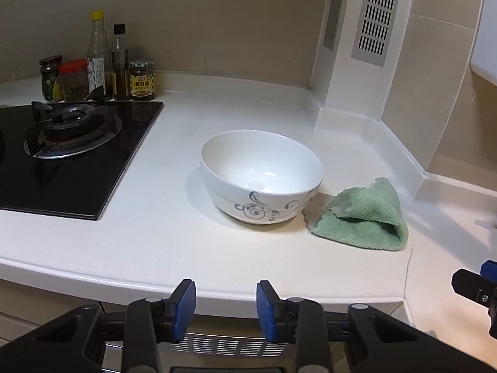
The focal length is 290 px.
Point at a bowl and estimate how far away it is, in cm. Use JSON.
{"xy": [262, 176], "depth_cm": 42.7}
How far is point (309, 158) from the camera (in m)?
0.384
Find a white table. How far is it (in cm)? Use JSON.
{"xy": [158, 245], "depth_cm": 32.9}
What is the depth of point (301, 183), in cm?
39.5
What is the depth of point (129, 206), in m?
0.371
